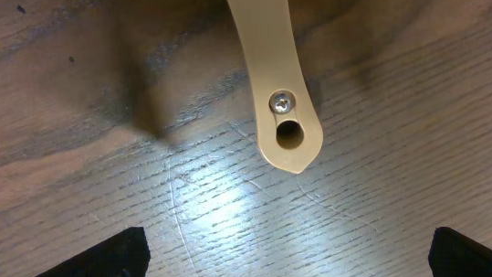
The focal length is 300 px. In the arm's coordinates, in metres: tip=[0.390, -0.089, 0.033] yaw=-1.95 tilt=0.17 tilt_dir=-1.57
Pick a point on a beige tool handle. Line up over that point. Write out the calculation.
Beige tool handle: at (290, 135)
Where the gripper would land: (271, 185)
Offset right in the picture: about 0.006 m
Offset up in the picture: about 0.028 m
Picture right, in the arm's axes = (cos(yaw), sin(yaw)) = (cos(-1.95), sin(-1.95)) = (-0.370, -0.929)
Picture up, in the arm's axes = (-sin(yaw), cos(yaw)) = (0.929, -0.370)
Move = offset right * picture right + offset up * picture up = 0.006 * (-0.370, -0.929) + 0.028 * (0.929, -0.370) = (0.024, -0.016) m
New position = tip + move = (0.390, -0.089) + (0.024, -0.016) = (0.414, -0.105) m
Length of the move = sqrt(0.024^2 + (-0.016)^2) = 0.029 m
Already lined up (within 0.02 m)? 0.029 >= 0.02, so no
